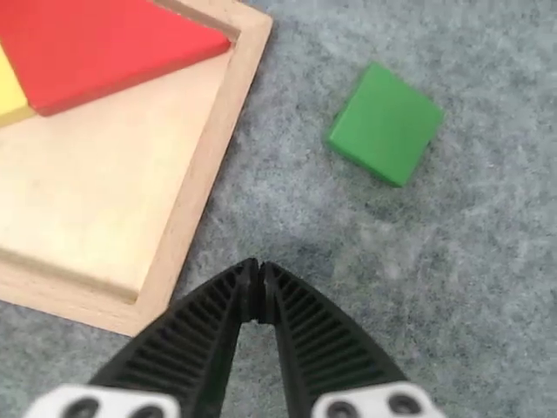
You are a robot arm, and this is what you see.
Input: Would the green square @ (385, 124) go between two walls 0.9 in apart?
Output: Nope.
